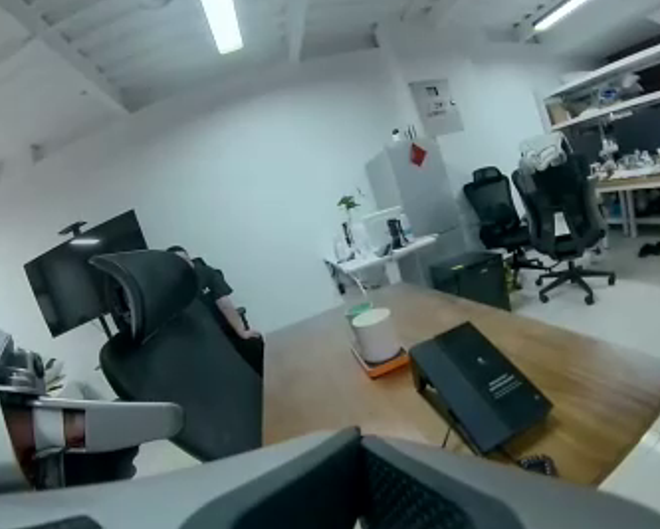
Q: Measure the straight-line distance from the surface at x=262, y=252 to the surface at x=534, y=268. Answer in m.
A: 2.45 m or so.
Q: Measure the straight-line distance from the surface at x=581, y=139 to the surface at x=302, y=240. Answer in m.
A: 3.08 m or so.
Q: Measure the straight-line distance from the surface at x=597, y=363 to the surface at x=551, y=310. Answer in m.
A: 1.77 m or so.
Q: Compare the surface at x=302, y=240 with the surface at x=597, y=363: which one is closer to the camera?
A: That would be the surface at x=597, y=363.
Q: What distance is the surface at x=310, y=195 from the camera at? Answer in m.
A: Somewhere near 2.61 m.
Q: What is the depth value of the surface at x=534, y=268? Answer in m.
A: Close to 2.38 m.
Q: The surface at x=262, y=252 vs the surface at x=551, y=310, which is nearer the lens?
A: It looks like the surface at x=551, y=310 is nearer.
Q: How far away from the viewer does the surface at x=581, y=139 sit? Answer in m.
A: 2.42 m or so.
